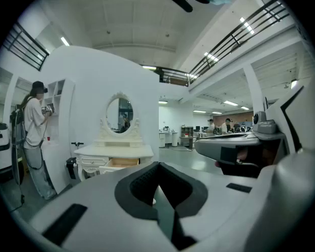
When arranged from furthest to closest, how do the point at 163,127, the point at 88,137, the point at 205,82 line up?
the point at 163,127
the point at 205,82
the point at 88,137

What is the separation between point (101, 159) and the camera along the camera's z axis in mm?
685

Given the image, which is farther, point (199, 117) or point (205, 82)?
point (199, 117)

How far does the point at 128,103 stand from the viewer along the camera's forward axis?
1149 mm

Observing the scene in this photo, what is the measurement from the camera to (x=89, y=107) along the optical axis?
0.99 metres

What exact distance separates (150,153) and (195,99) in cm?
385.1

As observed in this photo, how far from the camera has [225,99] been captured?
323.3 centimetres

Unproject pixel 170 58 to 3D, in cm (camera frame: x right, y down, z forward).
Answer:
(63.8, -343.9, 307.3)

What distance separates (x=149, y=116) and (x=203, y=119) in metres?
4.71

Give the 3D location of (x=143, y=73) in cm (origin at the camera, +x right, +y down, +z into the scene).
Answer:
(-24.6, -94.2, 119.4)

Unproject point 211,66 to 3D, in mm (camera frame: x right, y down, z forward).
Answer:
(1925, -2101, 1948)

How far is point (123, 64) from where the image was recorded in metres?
1.10

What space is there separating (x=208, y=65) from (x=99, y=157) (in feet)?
12.47

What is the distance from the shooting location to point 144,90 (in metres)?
1.19

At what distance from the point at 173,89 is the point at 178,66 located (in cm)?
197.1

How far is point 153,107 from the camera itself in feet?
4.08

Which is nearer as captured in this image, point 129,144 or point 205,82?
point 129,144

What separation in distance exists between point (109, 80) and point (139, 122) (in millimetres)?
891

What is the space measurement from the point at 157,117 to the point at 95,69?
1.48 metres

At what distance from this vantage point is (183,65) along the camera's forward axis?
10.941 ft

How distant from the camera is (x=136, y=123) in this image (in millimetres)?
1136

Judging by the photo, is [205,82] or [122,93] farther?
[205,82]

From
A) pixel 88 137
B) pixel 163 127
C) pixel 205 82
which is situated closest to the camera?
pixel 88 137
